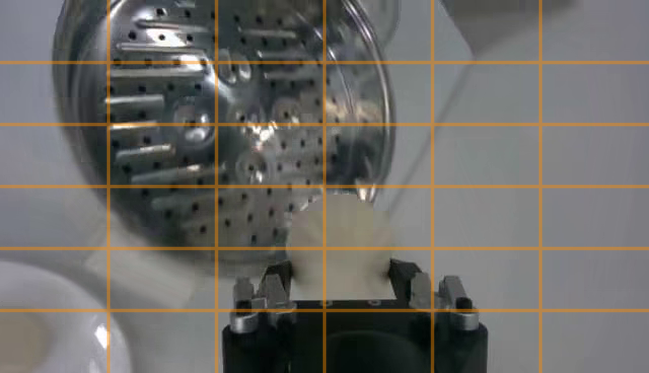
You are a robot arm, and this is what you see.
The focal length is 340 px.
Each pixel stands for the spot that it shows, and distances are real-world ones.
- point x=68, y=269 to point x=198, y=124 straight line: 239 mm
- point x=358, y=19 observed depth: 347 mm
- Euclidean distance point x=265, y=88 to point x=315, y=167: 102 mm
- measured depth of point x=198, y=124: 325 mm
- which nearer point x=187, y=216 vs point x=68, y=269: point x=187, y=216
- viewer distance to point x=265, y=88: 359 mm
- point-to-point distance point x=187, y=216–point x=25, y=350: 242 mm
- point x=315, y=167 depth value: 386 mm
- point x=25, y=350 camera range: 358 mm
